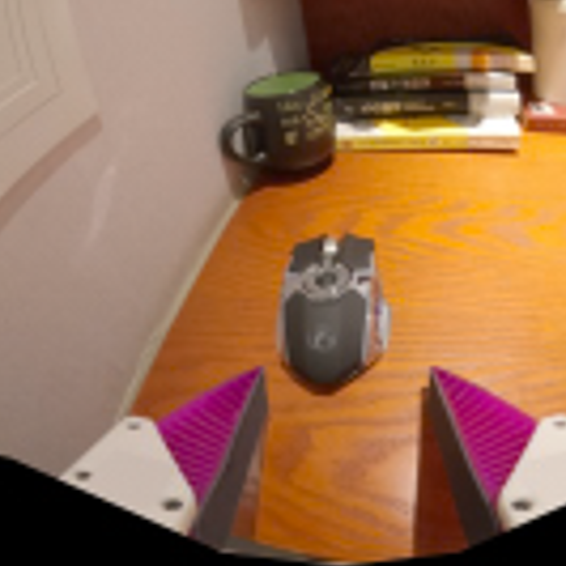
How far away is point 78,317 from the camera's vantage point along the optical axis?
0.207 metres

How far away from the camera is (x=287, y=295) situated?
9.41 inches

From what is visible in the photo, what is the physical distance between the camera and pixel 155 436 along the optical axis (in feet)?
0.342

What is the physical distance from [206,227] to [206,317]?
93mm

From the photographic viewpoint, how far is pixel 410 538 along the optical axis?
14.8cm

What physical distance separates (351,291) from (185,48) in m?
0.238

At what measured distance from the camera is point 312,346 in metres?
0.210

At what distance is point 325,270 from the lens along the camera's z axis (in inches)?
9.52

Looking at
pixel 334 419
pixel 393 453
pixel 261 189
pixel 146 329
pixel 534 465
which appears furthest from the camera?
pixel 261 189

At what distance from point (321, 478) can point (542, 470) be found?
0.138 m

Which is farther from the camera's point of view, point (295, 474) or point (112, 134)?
point (112, 134)

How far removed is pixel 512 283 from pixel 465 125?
0.706ft

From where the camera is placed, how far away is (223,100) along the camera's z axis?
332 mm

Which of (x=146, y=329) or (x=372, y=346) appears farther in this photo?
(x=146, y=329)

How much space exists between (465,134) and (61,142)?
1.236 ft

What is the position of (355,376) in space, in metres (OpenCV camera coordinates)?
(0.043, 0.059, 0.224)

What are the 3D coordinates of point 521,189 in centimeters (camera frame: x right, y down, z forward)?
(22.8, -8.5, 29.8)

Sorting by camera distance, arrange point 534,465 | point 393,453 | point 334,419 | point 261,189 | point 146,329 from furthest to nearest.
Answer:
1. point 261,189
2. point 146,329
3. point 334,419
4. point 393,453
5. point 534,465

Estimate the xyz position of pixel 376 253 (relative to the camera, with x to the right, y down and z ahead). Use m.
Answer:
(0.074, -0.023, 0.289)

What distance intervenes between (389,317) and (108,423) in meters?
0.212

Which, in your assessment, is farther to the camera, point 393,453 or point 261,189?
point 261,189

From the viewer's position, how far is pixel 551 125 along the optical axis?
1.129 feet

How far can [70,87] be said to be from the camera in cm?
16.7
